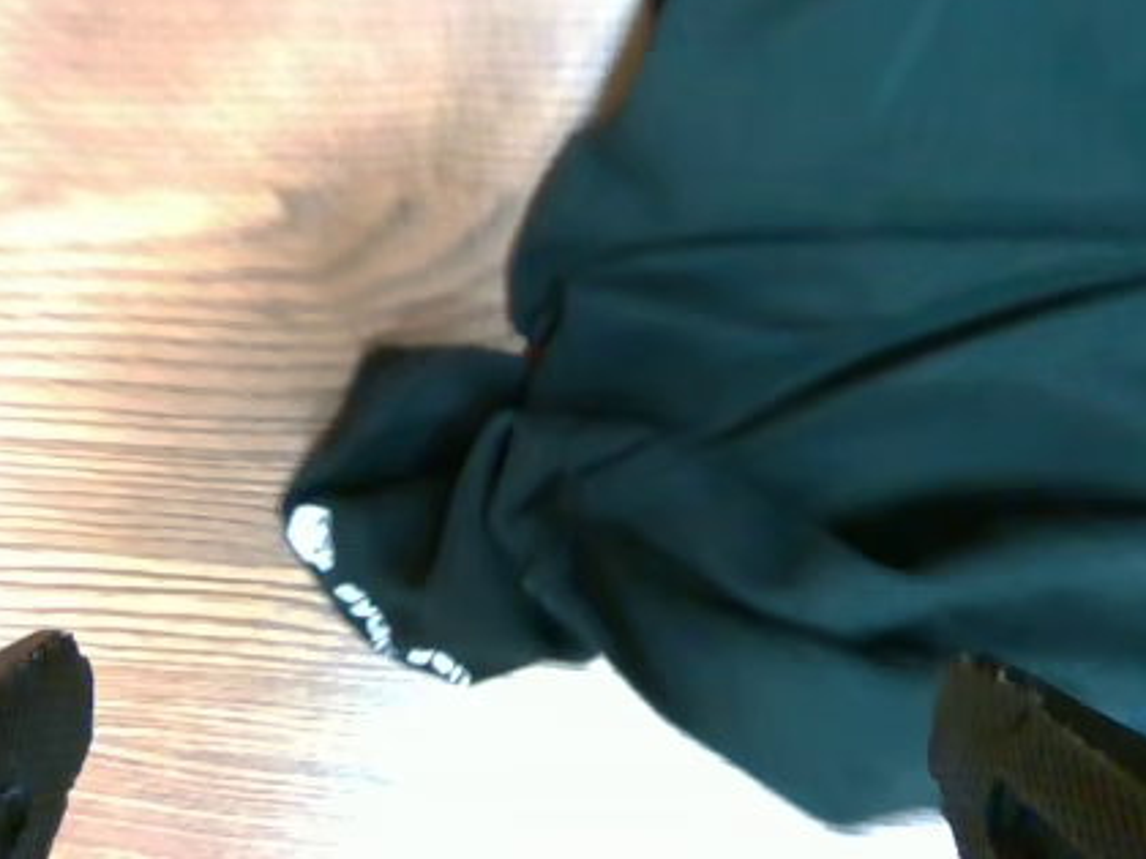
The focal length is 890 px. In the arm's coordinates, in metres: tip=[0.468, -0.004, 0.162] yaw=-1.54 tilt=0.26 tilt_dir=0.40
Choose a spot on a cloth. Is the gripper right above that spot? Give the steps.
Cloth: pixel (939, 399)
Spot straight below the gripper: (569, 369)
Gap right in the image ≈ 0.104 m
Gap up in the image ≈ -0.005 m
Image right, in the arm's axes = (cos(yaw), sin(yaw)) = (cos(-1.54), sin(-1.54)) = (0.031, -1.000)
Image up, in the arm's axes = (-sin(yaw), cos(yaw)) = (1.000, 0.031)
Move = gap right × image right + gap up × image up = 0.104 × (0.031, -1.000) + (-0.005) × (1.000, 0.031) = (-0.002, -0.104) m
New position = tip + move = (0.468, -0.004) + (-0.002, -0.104) = (0.466, -0.108) m
Distance to move = √((-0.002)² + (-0.104)²) = 0.104 m
Lined up (within 0.02 m)? 0.104 ≥ 0.02, so no
